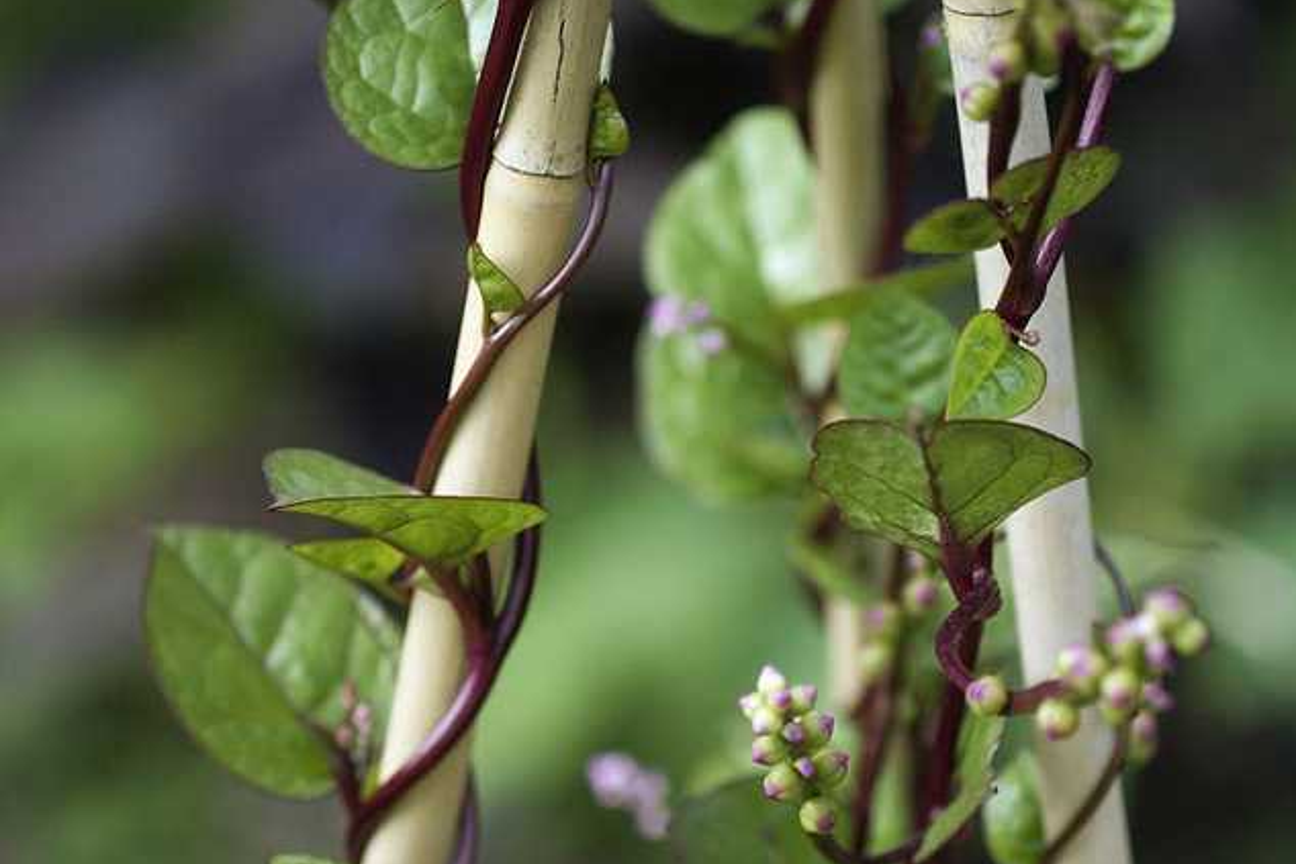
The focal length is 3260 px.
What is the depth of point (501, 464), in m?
0.776
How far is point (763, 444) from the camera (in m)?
0.971
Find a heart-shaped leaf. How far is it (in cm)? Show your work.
Pixel: (393, 507)
Edges: (266, 474), (534, 525)
Span in the image = √((534 - 266)² + (525 - 474)²) = 273 px
Physical span ≈ 6.2 cm
Depth = focal length · physical span / span in the image = 3260 · 6.2 / 273 = 74.0 cm
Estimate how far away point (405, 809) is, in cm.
82.0
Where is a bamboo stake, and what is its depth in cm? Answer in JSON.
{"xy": [530, 215], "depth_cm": 75.5}
